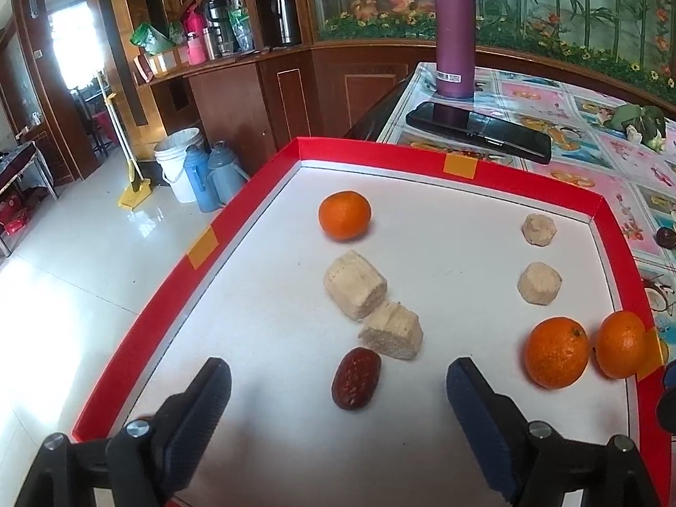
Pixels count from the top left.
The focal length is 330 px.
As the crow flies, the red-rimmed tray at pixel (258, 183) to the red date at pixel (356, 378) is 0.154 metres.
